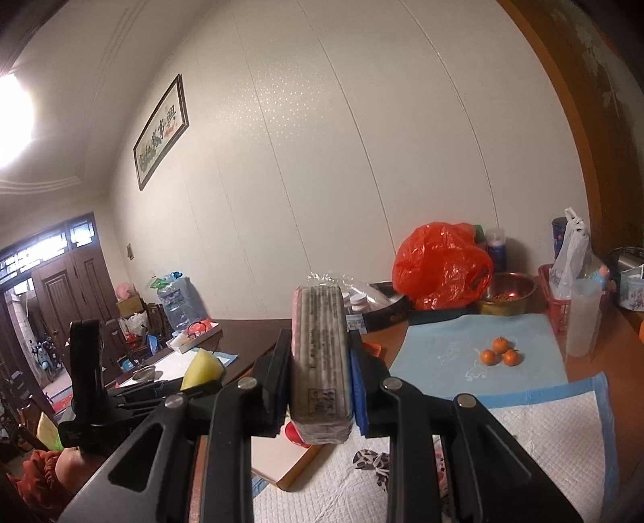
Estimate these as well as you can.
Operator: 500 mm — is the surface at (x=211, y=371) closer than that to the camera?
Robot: yes
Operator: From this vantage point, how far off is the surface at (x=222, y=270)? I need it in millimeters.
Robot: Its depth is about 1468 mm.
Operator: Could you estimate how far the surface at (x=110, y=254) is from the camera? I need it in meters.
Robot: Maybe 2.813 m.
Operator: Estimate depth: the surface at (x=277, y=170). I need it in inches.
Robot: Roughly 40.3 in from the viewpoint.
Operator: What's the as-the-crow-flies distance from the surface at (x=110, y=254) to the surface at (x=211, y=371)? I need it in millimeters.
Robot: 4070 mm
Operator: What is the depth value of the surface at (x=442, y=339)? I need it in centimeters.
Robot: Maybe 54.6 cm.
